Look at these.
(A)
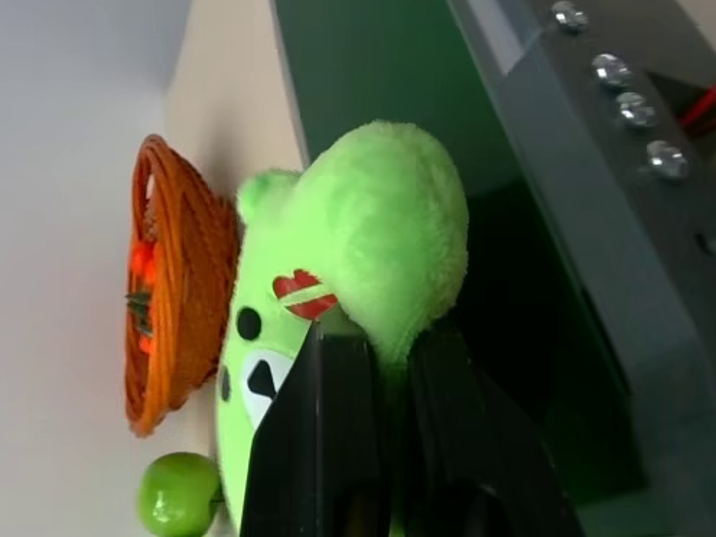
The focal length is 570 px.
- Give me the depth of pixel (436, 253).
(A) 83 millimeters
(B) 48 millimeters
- (A) 83 millimeters
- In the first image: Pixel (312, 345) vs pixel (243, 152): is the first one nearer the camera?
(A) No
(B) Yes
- (B) Yes
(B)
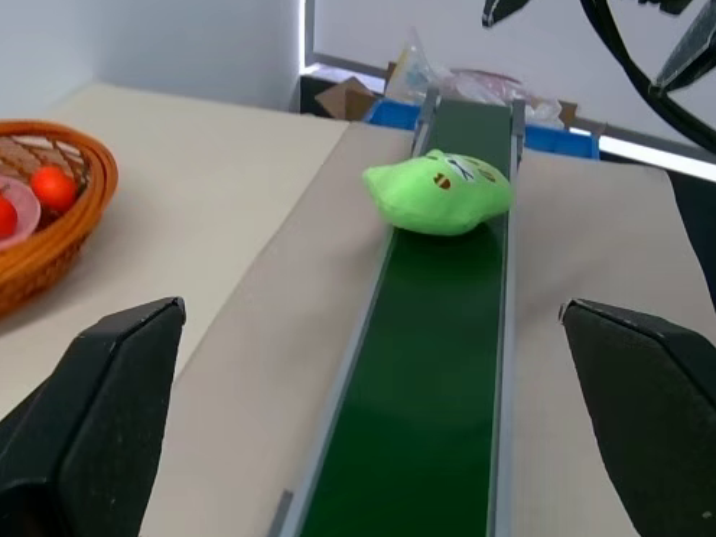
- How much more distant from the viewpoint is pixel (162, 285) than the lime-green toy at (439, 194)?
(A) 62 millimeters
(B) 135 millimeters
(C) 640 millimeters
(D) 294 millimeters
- (A) 62 millimeters
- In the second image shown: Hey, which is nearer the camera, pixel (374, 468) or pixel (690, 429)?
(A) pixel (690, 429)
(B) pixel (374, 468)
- (A) pixel (690, 429)
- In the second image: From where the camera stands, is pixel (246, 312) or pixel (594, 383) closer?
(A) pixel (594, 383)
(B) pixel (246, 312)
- (A) pixel (594, 383)
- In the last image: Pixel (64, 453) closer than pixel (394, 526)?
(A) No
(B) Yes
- (B) Yes
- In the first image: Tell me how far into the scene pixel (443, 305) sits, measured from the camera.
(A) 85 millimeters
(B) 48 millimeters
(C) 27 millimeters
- (A) 85 millimeters
